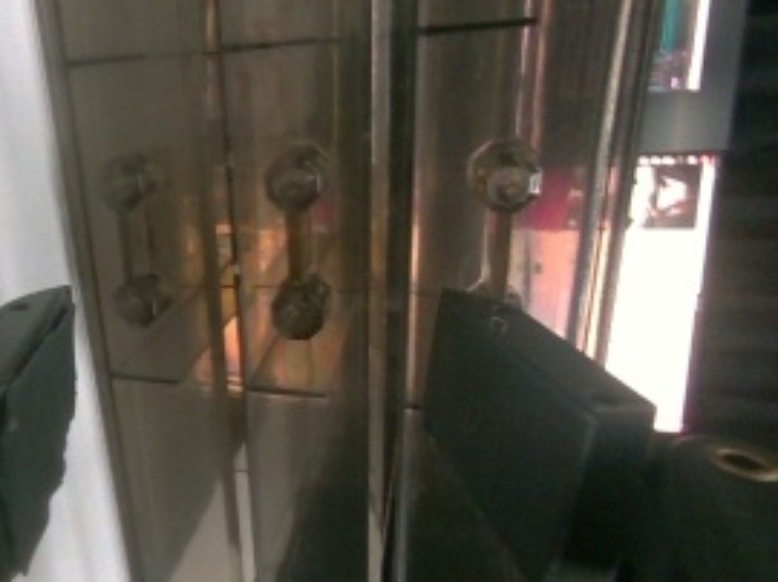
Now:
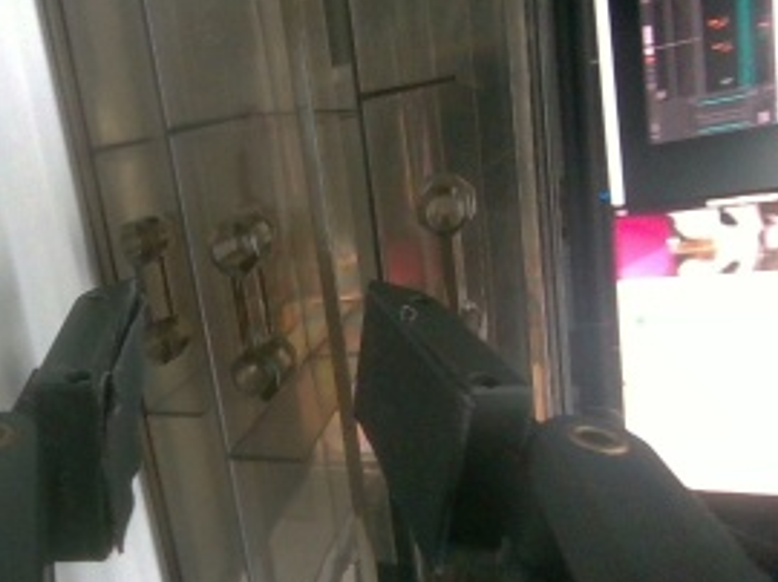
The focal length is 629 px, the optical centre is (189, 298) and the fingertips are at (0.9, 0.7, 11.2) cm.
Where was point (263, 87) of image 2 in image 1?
[330, 10]
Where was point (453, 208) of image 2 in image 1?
[520, 182]
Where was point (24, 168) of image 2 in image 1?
out of view
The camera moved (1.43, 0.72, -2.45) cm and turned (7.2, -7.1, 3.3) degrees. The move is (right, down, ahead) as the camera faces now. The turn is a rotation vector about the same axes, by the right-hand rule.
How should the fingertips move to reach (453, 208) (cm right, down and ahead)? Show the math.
Same point in image 1: (520, 182)
Lens distortion: small
With the camera's turn undone = (520, 182) rotated by (-7.2, 7.1, -3.3) degrees = (614, 234)
Parallax in x = 614 - 453 = 161 px
Pixels from centre = 614 - 189 = 425 px
Depth = (focal length × move right - pixels from centre × move ahead) / parallax = (629 × 1.43 - 425 × (-2.45)) / 161 = (899.47 - (-1041.25)) / 161 = 1940.72 / 161 = 12.1 cm
Right of the camera = (x - centre x) × depth / focal length = (453 - 189) × 12.1 / 629 = 5.1 cm
Down from the camera = (y - centre y) × depth / focal length = (208 - 298) × 12.1 / 629 = -1.7 cm
Offset = (right, down, depth) - fingertips = (5.1, -1.7, 12.1) - (0.9, 0.7, 11.2) = (4.2, -2.4, 0.9) cm
Would closing now pinch that exact spot? no
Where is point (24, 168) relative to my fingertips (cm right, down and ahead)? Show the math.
Same point in image 1: out of view, so can't triangulate
Depth by eye ≈ 14.6 cm
Right of the camera = (x - centre x) × depth / focal length = (24 - 189) × 14.6 / 629 = -3.8 cm
Down from the camera = (y - centre y) × depth / focal length = (168 - 298) × 14.6 / 629 = -3.0 cm
Offset = (right, down, depth) - fingertips = (-3.8, -3.0, 14.6) - (0.9, 0.7, 11.2) = (-4.7, -3.7, 3.4) cm
Would closing now pinch that exact spot? no
